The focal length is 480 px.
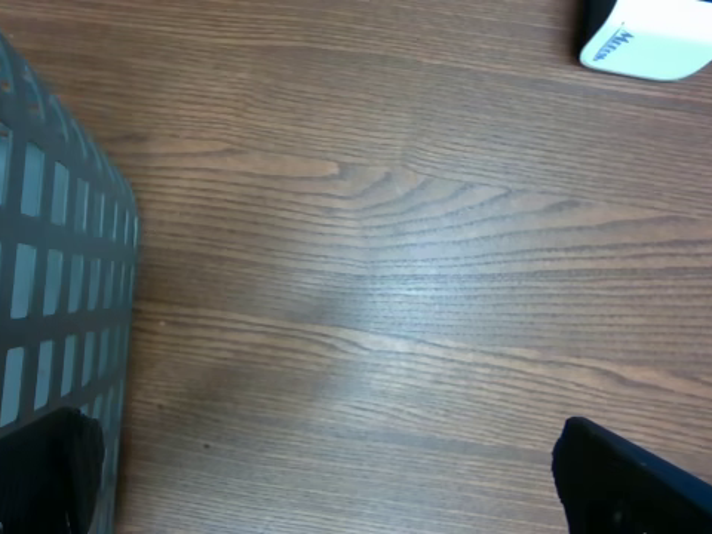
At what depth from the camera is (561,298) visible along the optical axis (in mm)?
375

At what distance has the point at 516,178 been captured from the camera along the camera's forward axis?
1.235ft

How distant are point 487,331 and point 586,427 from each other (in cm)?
28.3

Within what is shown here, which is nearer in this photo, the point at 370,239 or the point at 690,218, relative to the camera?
the point at 370,239

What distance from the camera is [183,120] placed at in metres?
0.35

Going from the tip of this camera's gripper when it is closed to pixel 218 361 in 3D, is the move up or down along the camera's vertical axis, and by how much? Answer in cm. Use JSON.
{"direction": "down", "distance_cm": 3.4}

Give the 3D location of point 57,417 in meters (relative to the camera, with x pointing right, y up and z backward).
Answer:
(-0.054, -0.027, -0.082)

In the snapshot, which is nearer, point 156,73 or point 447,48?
point 156,73

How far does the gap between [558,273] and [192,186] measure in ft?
0.93

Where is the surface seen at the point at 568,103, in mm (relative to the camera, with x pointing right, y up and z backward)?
(165, 127, -385)

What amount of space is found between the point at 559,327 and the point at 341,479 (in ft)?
0.65

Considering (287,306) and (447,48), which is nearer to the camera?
(287,306)

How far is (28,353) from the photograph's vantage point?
168 mm

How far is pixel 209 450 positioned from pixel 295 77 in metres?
0.28

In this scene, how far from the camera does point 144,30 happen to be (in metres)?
0.35

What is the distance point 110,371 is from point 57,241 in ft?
0.41

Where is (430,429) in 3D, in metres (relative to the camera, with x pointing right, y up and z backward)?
(0.054, -0.120, -0.357)

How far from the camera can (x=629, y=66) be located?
0.37 m

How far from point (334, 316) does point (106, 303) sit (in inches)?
6.14

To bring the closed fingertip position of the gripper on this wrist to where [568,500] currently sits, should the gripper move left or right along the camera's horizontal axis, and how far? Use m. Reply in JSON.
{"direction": "right", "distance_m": 0.048}

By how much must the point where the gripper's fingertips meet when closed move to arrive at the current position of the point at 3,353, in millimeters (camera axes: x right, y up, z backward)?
(-108, 6, -54)

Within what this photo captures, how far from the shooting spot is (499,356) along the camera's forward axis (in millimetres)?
366

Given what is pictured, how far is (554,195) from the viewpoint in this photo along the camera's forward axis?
379 mm

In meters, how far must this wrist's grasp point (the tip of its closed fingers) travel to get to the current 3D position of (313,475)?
0.28

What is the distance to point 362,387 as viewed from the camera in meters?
0.35
